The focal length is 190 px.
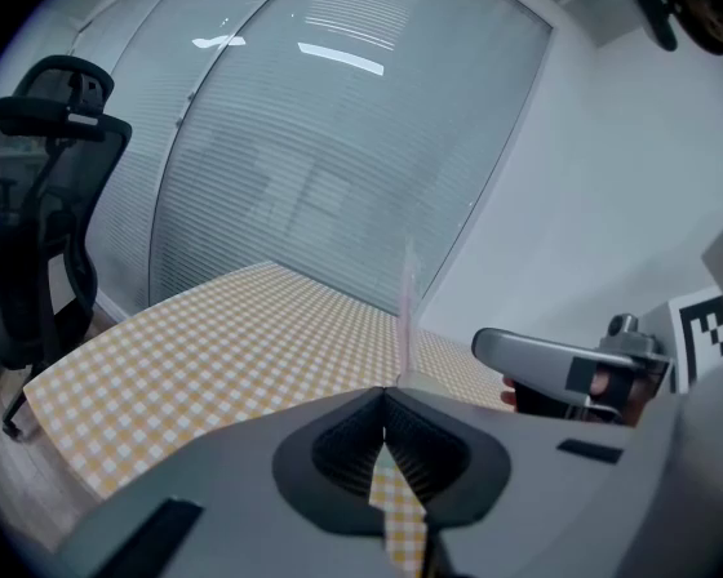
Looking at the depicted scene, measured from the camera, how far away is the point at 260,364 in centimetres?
23.6

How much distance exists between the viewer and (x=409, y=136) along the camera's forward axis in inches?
18.81

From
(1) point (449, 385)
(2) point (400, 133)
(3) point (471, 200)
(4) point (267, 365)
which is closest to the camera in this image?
(4) point (267, 365)

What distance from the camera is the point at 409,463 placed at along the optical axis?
0.074 m

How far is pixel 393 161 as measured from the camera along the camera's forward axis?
1.658 feet

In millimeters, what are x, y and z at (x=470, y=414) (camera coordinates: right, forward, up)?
(45, 65, -53)

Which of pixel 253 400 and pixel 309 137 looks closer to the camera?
pixel 253 400

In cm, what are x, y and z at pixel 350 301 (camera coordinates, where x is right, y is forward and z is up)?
(-3.3, 57.9, -3.7)

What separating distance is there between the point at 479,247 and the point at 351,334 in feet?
1.586

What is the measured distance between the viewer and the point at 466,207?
531 mm

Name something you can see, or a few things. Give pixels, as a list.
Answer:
- straw (406,307)

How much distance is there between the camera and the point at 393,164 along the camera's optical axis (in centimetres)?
50.8

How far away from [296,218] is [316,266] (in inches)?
6.29

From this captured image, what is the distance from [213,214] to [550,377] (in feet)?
2.725

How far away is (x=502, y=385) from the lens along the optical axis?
47.4 cm

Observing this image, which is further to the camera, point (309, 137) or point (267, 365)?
point (309, 137)

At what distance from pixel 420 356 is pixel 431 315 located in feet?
0.708

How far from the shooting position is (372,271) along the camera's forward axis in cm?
60.9
